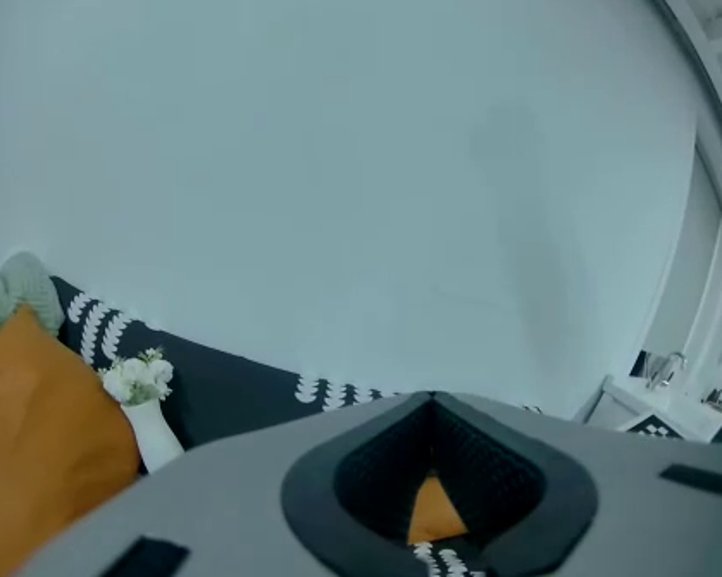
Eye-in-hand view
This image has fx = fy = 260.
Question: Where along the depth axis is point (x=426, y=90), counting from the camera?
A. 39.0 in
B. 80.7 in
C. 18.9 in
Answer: C. 18.9 in

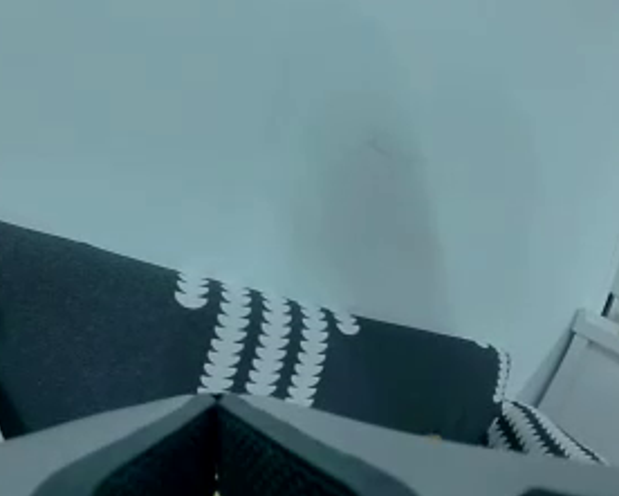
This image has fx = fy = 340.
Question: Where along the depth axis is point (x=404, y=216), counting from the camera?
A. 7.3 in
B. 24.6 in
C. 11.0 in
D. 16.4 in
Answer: B. 24.6 in

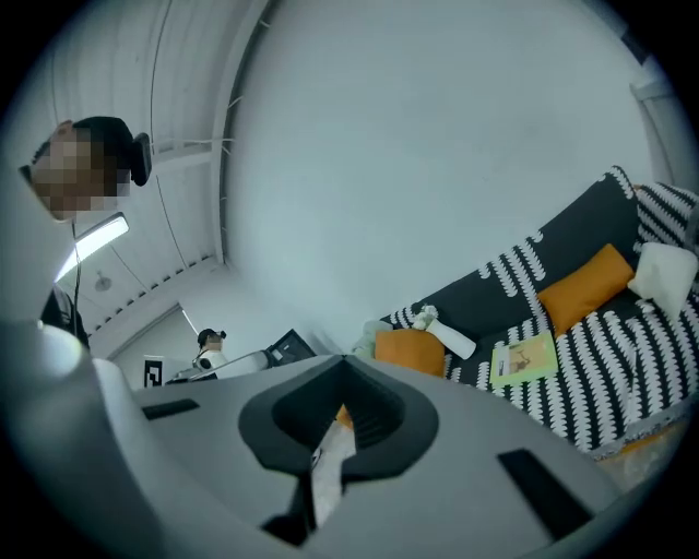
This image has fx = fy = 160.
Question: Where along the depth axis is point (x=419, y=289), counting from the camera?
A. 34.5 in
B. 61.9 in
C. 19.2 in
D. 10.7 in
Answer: A. 34.5 in

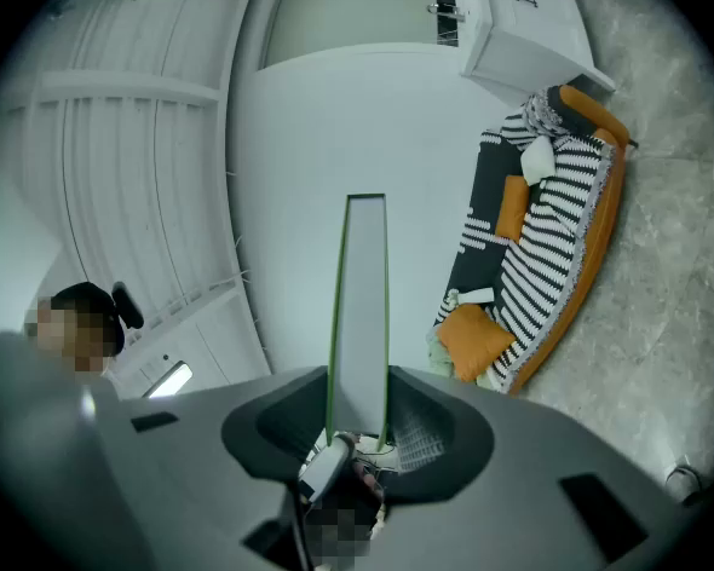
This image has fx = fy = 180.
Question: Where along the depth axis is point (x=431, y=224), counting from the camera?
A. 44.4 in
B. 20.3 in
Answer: A. 44.4 in

